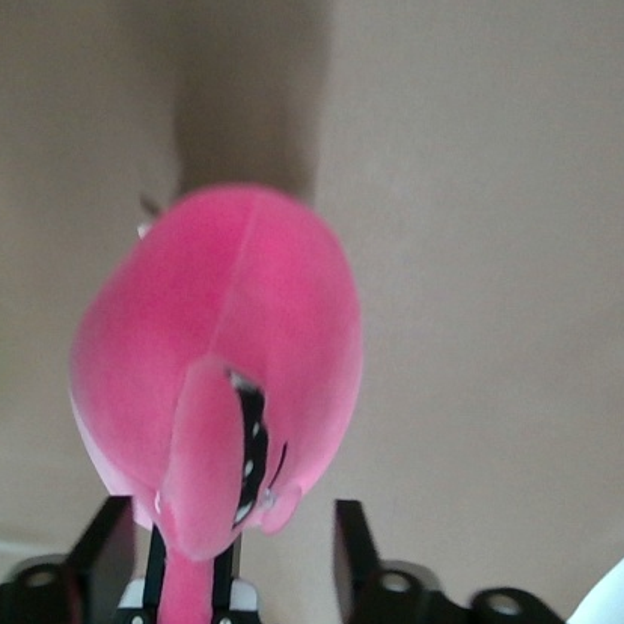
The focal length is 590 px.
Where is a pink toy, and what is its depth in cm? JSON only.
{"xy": [216, 354], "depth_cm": 25.0}
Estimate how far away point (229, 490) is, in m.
0.232
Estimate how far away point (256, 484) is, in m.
0.244
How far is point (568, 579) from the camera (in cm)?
80.8
